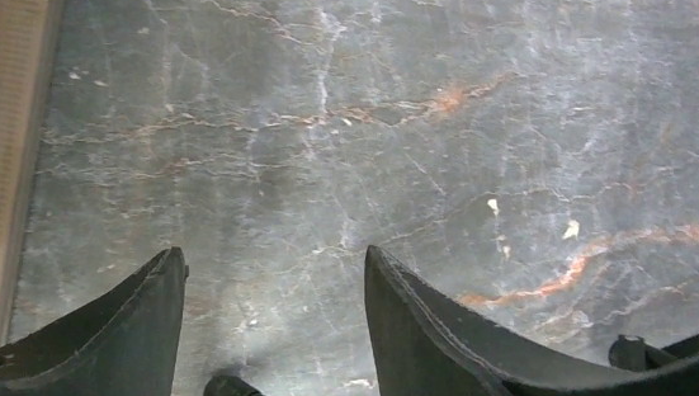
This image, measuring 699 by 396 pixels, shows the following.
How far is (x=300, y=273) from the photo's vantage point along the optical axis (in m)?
0.253

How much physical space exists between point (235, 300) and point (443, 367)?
0.582 ft

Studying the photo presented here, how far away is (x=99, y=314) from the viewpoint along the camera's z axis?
0.092 m

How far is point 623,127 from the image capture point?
0.986ft

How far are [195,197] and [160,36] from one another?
7.0cm

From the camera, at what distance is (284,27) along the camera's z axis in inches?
9.43

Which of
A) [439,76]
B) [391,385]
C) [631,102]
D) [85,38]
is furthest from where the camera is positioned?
[631,102]

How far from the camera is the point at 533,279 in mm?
292

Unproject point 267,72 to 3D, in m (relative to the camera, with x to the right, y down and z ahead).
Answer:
(-0.037, -0.055, 0.239)

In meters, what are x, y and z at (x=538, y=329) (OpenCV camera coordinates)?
(0.096, 0.068, 0.296)

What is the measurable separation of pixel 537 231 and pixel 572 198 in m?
0.026

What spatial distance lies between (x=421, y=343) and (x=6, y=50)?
204 millimetres

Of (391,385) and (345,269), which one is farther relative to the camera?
(345,269)

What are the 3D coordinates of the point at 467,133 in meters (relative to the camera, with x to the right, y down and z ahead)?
(0.055, -0.031, 0.273)

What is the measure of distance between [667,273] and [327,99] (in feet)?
0.693

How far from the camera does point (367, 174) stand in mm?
259

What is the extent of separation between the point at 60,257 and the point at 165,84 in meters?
0.086

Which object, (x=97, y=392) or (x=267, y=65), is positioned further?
(x=267, y=65)

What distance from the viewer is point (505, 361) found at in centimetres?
7.6

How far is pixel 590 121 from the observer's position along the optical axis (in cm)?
29.4

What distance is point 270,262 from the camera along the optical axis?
24.8cm

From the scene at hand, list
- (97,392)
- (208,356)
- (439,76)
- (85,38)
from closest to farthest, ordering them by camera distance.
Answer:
1. (97,392)
2. (85,38)
3. (208,356)
4. (439,76)
